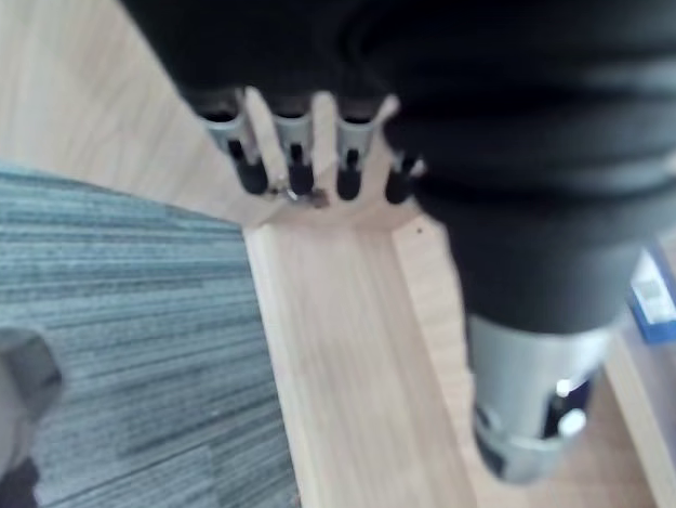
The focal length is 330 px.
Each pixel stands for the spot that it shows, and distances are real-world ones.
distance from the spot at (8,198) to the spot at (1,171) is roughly 0.036 m
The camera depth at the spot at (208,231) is 0.543 m.
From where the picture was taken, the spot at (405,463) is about 0.556 m away.
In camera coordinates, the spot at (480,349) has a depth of 0.063 m.
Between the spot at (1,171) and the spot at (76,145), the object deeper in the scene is the spot at (1,171).
